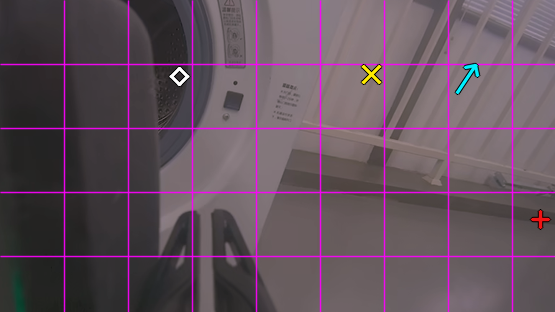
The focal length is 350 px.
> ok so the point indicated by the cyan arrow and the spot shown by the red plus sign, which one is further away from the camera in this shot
the spot shown by the red plus sign
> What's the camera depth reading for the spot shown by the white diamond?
approx. 0.43 meters
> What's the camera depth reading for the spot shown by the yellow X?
approx. 1.63 meters
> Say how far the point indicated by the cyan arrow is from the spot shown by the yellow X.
approx. 0.51 meters
